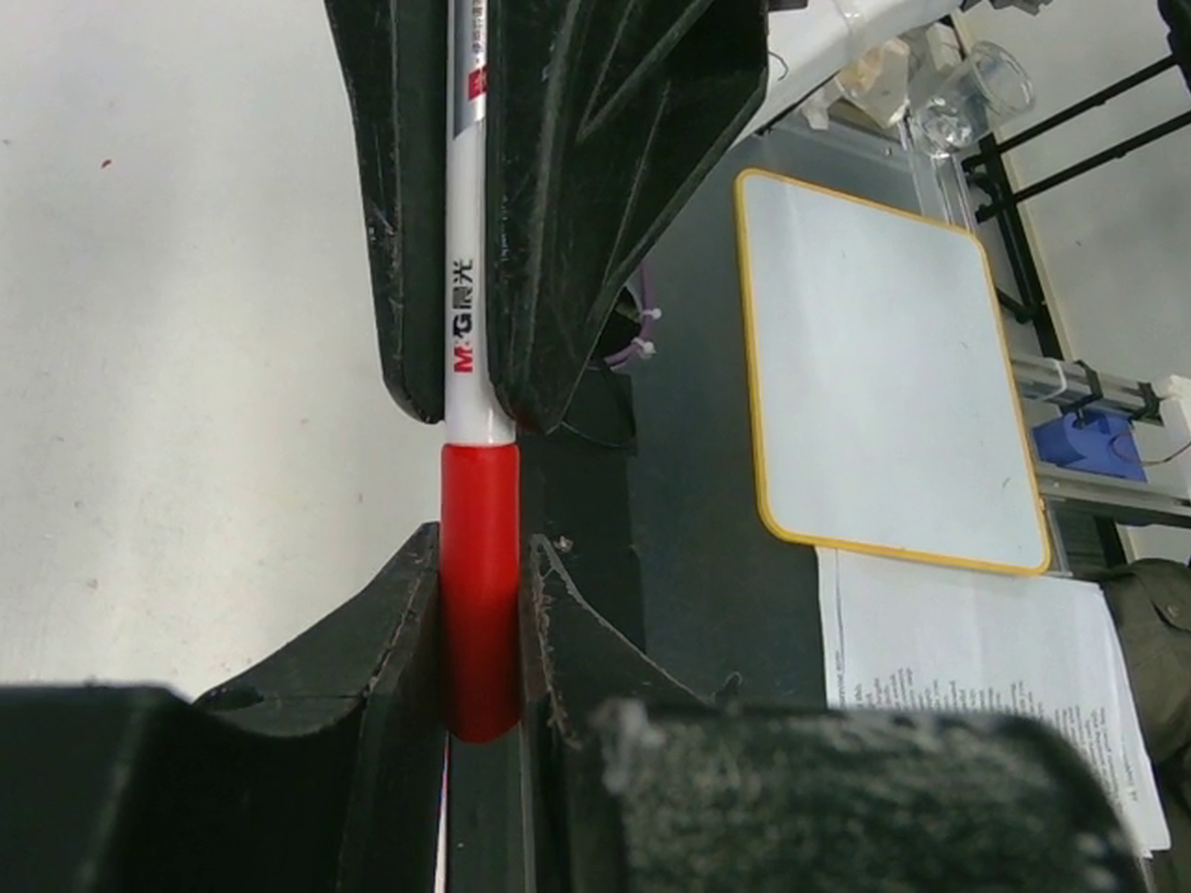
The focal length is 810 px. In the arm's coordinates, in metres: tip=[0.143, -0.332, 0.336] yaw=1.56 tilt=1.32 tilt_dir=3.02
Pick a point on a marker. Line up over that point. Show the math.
Marker: at (481, 540)
Going straight down, the gripper lands at: (262, 713)
Gap right in the picture ≈ -0.013 m (measured in the arm's xy plane; from this camera angle, the point appears right of the landing spot)
Gap up in the picture ≈ -0.010 m (measured in the arm's xy plane; from this camera angle, the point appears above the landing spot)
Picture right, in the arm's axes = (cos(yaw), sin(yaw)) = (cos(1.56), sin(1.56)) = (0.011, 1.000)
Picture up, in the arm's axes = (-sin(yaw), cos(yaw)) = (-1.000, 0.011)
Move = gap right * picture right + gap up * picture up = -0.013 * (0.011, 1.000) + (-0.010) * (-1.000, 0.011) = (0.010, -0.013) m
Target = tip + move = (0.143, -0.332) + (0.010, -0.013) = (0.153, -0.345) m
Distance to move = sqrt(0.010^2 + (-0.013)^2) = 0.016 m
Already lined up (within 0.02 m)? 0.016 < 0.02, so yes
